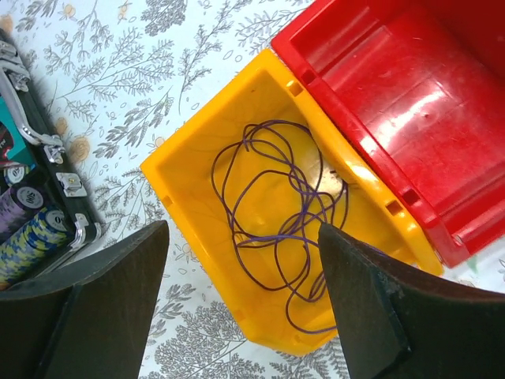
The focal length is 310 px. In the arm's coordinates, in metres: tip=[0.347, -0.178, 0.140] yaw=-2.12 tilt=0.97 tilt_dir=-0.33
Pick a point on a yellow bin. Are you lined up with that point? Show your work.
Yellow bin: at (265, 92)
Spot straight below the gripper: (287, 222)
Offset right in the image ≈ -0.004 m
Offset up in the image ≈ 0.091 m
Image right, in the arm's axes = (cos(yaw), sin(yaw)) = (cos(-2.12), sin(-2.12)) = (-0.522, -0.853)
Image up, in the arm's axes = (-sin(yaw), cos(yaw)) = (0.853, -0.522)
Move = offset right · image right + offset up · image up = -0.004 · (-0.522, -0.853) + 0.091 · (0.853, -0.522) = (0.080, -0.044) m
Goal = tip + move = (0.347, -0.178) + (0.080, -0.044) = (0.427, -0.222) m
Distance to move = √(0.080² + (-0.044)²) = 0.091 m
Lined up (within 0.02 m)? 0.091 ≥ 0.02, so no
